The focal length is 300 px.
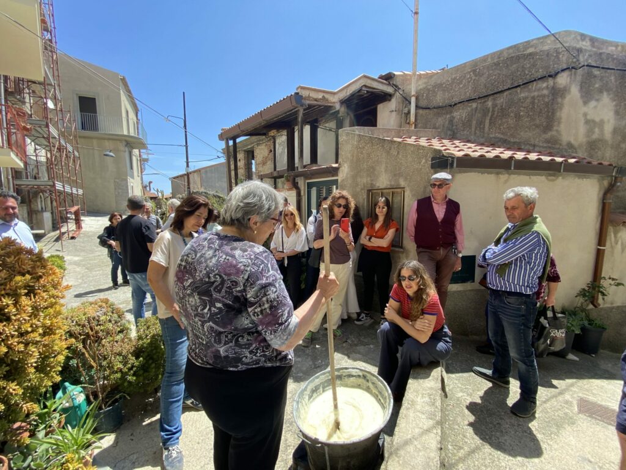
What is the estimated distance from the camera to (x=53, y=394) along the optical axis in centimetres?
252

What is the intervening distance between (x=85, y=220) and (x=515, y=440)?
1851cm

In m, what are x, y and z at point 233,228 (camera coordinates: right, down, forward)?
(-0.38, -0.03, 1.43)

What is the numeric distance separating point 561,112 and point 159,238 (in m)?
6.77

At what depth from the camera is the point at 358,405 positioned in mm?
2164

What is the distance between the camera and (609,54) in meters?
5.40

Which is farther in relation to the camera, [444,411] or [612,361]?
[612,361]

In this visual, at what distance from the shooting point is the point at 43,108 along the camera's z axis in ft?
36.4

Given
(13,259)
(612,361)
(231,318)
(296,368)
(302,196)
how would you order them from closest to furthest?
(231,318), (13,259), (296,368), (612,361), (302,196)

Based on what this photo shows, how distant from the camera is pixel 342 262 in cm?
418

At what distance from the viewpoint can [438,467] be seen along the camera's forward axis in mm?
1819

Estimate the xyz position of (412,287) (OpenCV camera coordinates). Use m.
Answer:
(0.90, 0.47, 2.72)

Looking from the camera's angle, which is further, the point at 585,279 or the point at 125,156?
the point at 125,156

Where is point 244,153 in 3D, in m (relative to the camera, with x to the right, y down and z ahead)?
(-3.06, -3.63, 13.42)

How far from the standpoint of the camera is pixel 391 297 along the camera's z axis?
295 cm

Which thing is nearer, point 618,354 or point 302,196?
point 618,354

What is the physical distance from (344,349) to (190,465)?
213 cm

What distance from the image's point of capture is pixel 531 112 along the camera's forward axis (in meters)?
5.67

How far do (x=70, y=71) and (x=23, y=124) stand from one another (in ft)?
39.2

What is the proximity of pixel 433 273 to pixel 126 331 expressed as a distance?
3.53 metres

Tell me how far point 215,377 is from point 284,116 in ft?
24.7

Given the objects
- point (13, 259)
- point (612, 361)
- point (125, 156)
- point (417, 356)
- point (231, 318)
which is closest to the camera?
point (231, 318)

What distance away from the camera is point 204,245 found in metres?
1.36
